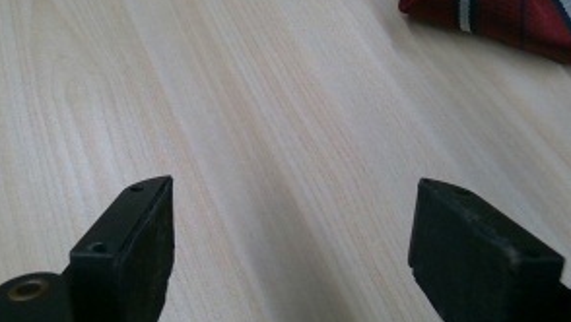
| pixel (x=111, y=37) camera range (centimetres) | 18.2 |
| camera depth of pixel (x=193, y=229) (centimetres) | 15.4 |
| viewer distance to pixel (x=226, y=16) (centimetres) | 18.1 |
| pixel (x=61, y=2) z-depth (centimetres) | 19.0 |
